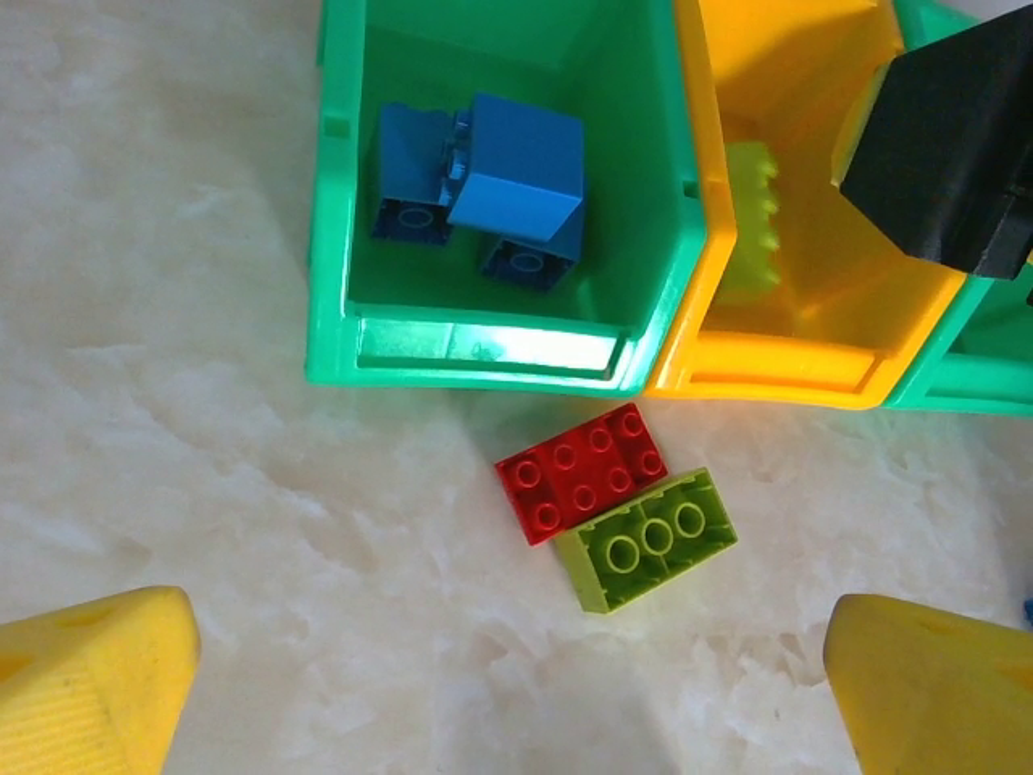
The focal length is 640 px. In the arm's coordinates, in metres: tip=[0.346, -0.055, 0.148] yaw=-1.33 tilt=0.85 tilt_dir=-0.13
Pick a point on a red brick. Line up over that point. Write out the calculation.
Red brick: pixel (583, 472)
Where the gripper would land: (359, 611)
Offset right in the image ~ 0.075 m
Offset up in the image ~ 0.050 m
Image right, in the arm's axes = (cos(yaw), sin(yaw)) = (cos(-1.33), sin(-1.33)) = (0.238, -0.971)
Image up, in the arm's axes = (-sin(yaw), cos(yaw)) = (0.971, 0.238)
Move = offset right * image right + offset up * image up = 0.075 * (0.238, -0.971) + 0.050 * (0.971, 0.238) = (0.066, -0.061) m
Target = tip + move = (0.346, -0.055) + (0.066, -0.061) = (0.412, -0.116) m
Distance to move = sqrt(0.066**2 + (-0.061)**2) = 0.090 m
Lined up before the move (within 0.02 m)? 0.090 >= 0.02, so no
